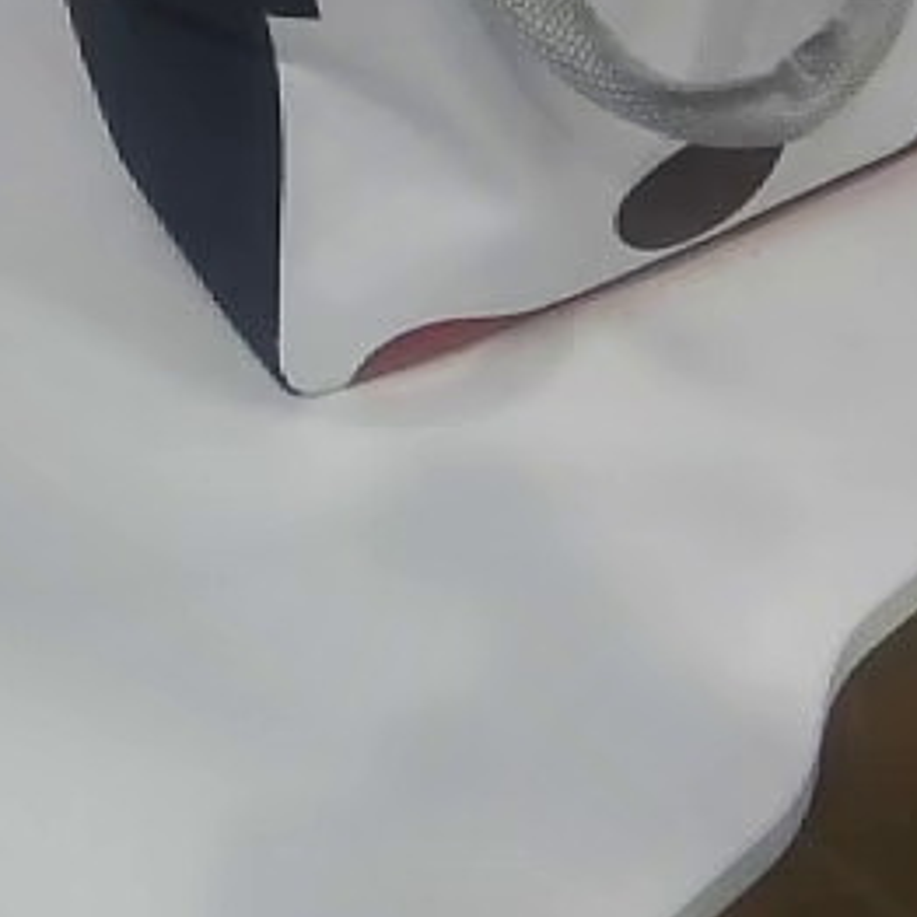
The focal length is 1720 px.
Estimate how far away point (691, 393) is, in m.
0.453
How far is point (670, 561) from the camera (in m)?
0.417
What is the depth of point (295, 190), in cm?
41.7
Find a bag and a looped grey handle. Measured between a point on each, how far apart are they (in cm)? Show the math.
Bag: pixel (404, 134), depth ≈ 40.1 cm
Looped grey handle: pixel (624, 89), depth ≈ 34.7 cm
Gap across the image ≈ 4.9 cm
Depth gap = 40.1 − 34.7 = 5.4 cm
Distance = √(gap across the image² + depth gap²) = √(4.9² + 5.4²) = 7.3 cm
